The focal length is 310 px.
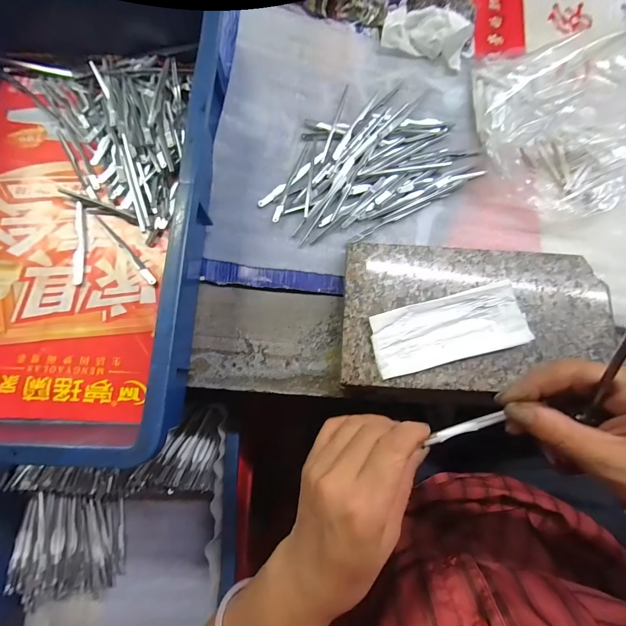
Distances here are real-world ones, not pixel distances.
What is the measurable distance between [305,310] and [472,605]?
25.6 cm

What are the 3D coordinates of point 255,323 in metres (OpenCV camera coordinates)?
(-0.057, 0.012, 0.310)

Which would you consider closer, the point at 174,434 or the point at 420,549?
the point at 420,549

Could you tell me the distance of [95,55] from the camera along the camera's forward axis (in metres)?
0.363

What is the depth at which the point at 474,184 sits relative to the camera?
1.094ft

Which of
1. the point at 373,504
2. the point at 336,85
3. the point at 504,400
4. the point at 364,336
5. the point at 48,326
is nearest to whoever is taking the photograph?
the point at 373,504

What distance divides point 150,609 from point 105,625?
0.050 metres

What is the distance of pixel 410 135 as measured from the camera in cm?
34.9

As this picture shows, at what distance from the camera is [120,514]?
421 millimetres

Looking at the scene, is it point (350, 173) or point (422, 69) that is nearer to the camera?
point (350, 173)

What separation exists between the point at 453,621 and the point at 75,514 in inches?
17.97

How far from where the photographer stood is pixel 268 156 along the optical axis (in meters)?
0.356

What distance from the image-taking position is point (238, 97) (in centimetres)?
35.2

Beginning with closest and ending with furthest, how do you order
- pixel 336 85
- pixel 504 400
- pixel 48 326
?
pixel 504 400 < pixel 48 326 < pixel 336 85

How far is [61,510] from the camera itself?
0.404 metres

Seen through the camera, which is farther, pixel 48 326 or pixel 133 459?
pixel 48 326

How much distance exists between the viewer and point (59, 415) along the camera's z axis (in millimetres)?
287

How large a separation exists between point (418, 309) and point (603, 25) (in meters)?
0.481

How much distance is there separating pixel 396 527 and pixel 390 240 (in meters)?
0.253

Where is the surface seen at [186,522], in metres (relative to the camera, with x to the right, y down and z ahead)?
(-0.172, 0.289, 0.424)

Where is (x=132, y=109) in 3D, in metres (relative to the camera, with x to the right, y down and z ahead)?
(-0.189, -0.214, 0.342)

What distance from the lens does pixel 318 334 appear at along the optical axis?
0.305m
